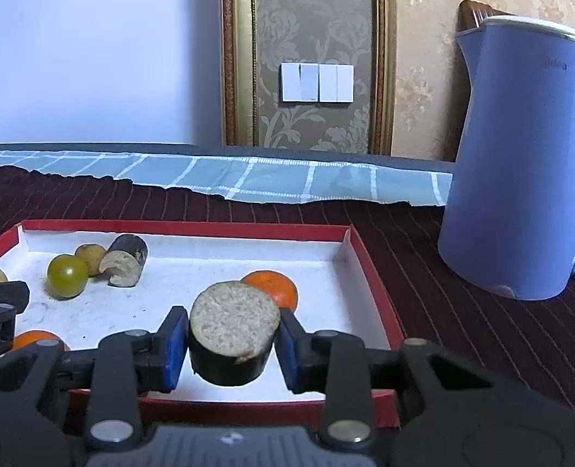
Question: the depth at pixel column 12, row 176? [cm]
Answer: 52.9 cm

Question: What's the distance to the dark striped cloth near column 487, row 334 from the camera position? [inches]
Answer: 10.6 in

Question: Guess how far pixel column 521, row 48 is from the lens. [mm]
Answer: 251 mm

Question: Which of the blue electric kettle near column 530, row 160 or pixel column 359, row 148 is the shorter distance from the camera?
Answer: The blue electric kettle near column 530, row 160

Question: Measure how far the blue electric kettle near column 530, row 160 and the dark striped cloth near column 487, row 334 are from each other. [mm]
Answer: 136 mm

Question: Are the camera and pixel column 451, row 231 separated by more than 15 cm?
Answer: Yes

